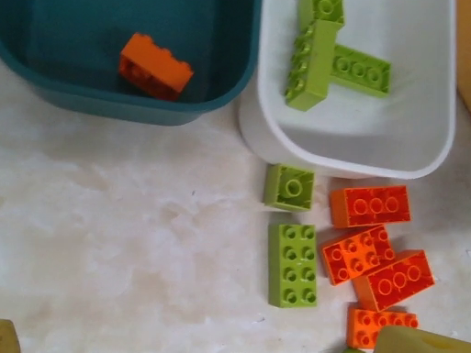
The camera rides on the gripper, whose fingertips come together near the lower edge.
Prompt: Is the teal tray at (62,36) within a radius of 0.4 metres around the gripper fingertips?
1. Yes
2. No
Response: 1. Yes

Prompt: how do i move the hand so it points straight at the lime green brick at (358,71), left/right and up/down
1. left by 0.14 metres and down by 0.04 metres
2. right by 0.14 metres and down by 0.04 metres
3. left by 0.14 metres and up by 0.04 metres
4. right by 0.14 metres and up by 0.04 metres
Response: 4. right by 0.14 metres and up by 0.04 metres

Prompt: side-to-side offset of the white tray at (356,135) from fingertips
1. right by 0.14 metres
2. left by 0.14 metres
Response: 1. right by 0.14 metres

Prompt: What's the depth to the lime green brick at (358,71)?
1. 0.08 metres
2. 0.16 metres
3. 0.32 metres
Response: 3. 0.32 metres

